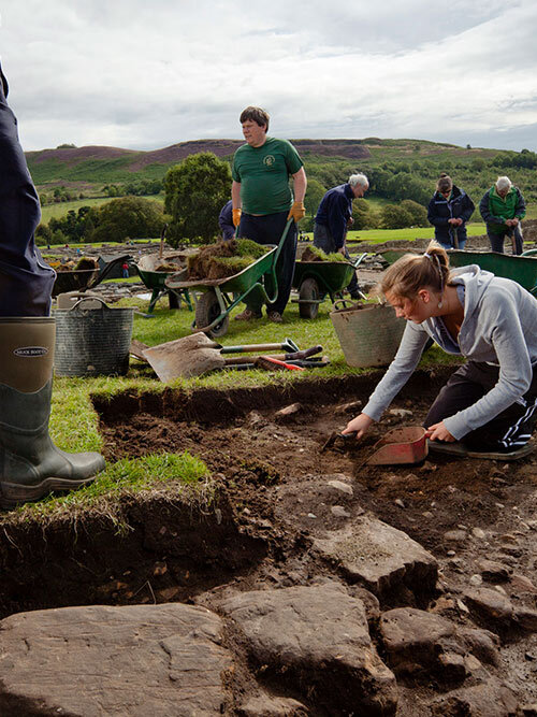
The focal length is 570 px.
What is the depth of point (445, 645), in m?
1.873
